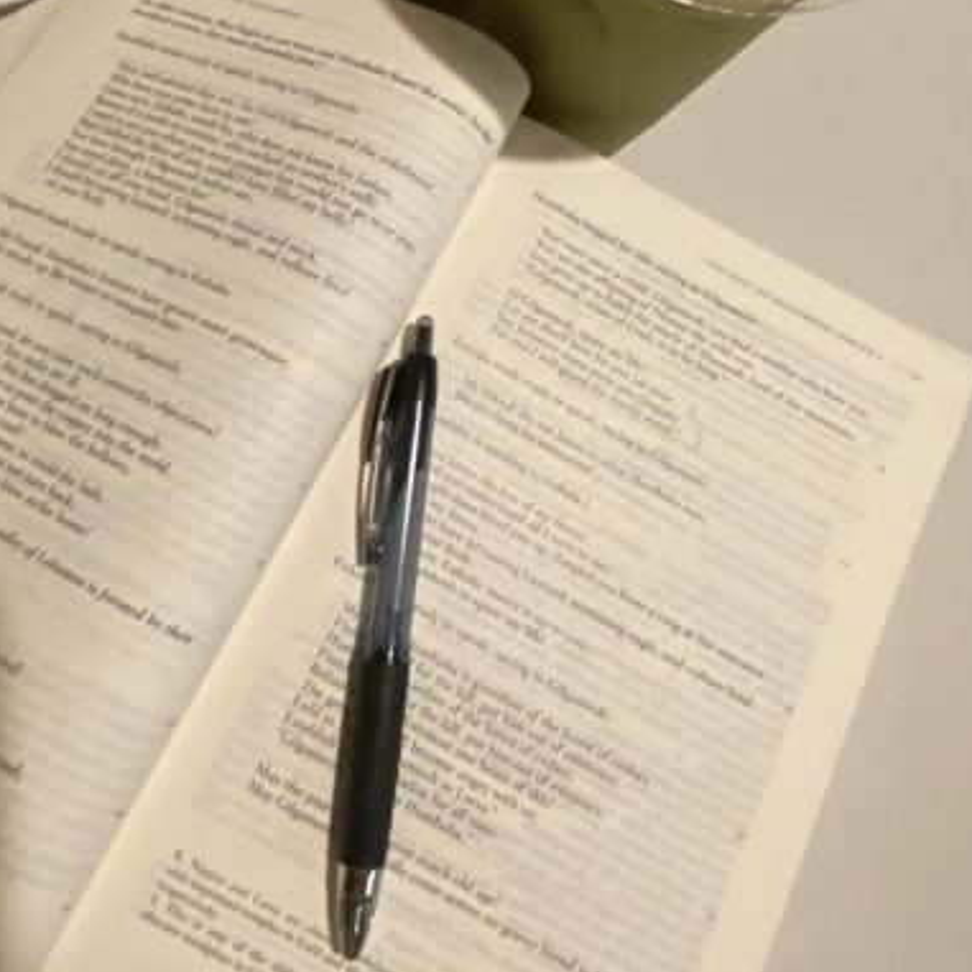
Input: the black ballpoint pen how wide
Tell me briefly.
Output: In reality, the black ballpoint pen is 1.1 centimeters wide.
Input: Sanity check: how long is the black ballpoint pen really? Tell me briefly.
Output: Measured along its longest side, the black ballpoint pen is about 13.8 centimeters.
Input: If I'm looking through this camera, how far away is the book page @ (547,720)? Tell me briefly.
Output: The depth of the book page @ (547,720) is 35.8 centimeters.
